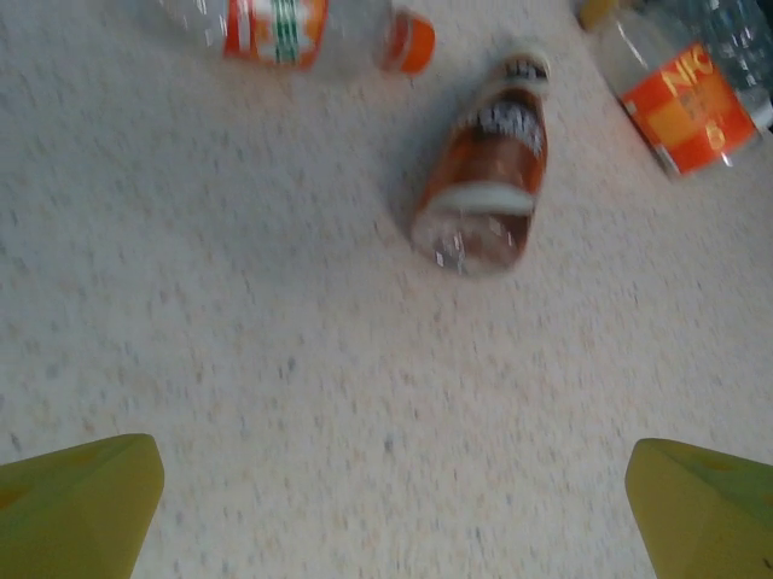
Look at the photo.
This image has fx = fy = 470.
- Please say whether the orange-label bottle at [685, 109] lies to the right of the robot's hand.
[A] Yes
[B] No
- A
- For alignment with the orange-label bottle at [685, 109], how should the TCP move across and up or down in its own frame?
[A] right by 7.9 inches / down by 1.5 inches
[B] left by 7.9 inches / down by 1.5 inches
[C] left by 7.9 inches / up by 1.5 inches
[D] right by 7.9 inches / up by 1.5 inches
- D
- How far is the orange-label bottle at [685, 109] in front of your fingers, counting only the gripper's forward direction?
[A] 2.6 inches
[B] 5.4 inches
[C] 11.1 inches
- C
